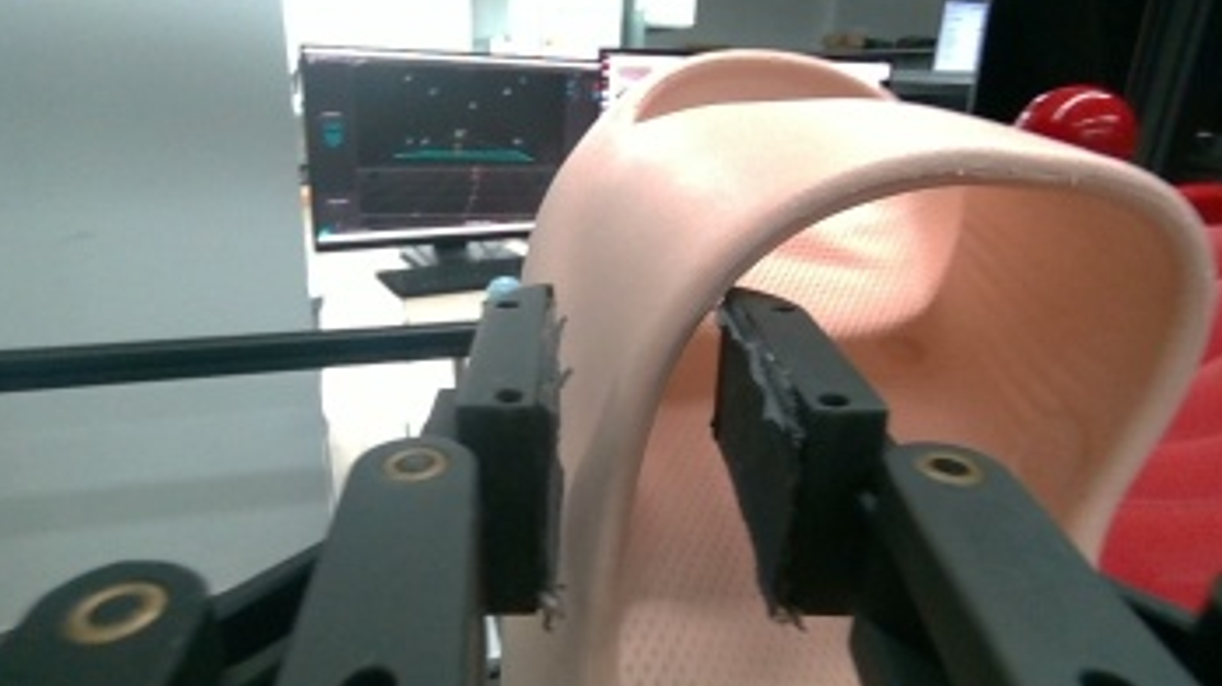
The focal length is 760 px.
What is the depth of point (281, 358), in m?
0.891
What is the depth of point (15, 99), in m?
1.168
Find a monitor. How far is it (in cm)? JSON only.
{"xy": [442, 131], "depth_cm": 144.6}
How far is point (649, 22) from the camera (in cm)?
430.7
